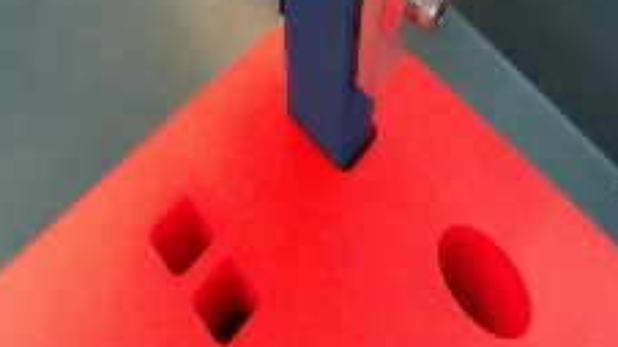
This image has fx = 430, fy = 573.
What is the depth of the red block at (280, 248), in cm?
16.4
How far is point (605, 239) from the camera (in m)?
0.171
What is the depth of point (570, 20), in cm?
24.9
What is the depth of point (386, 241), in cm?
16.3
